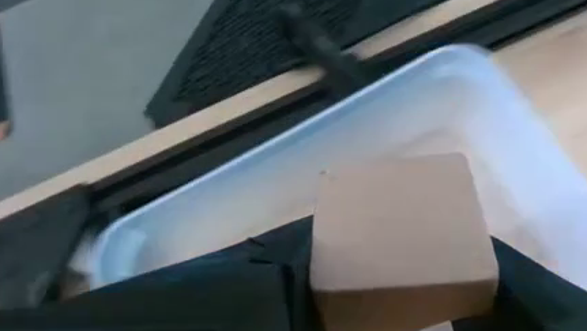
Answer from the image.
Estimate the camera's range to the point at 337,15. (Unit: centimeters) 60.8
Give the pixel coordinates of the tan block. 402,239
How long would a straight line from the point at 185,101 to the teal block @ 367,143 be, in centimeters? not in frame
